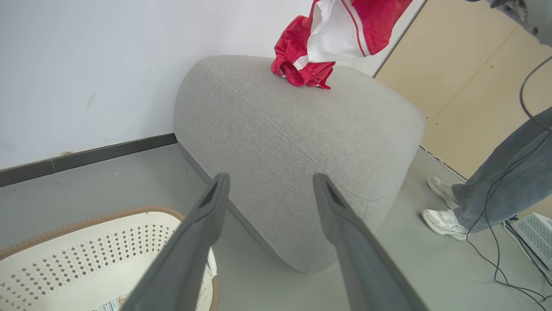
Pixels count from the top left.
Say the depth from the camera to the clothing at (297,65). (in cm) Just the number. 45.5
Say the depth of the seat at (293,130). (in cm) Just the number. 39.5
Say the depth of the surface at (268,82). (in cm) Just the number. 46.9
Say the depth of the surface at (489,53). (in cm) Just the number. 118.4
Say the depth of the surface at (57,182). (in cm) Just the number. 47.0
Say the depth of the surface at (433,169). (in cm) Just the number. 148.6
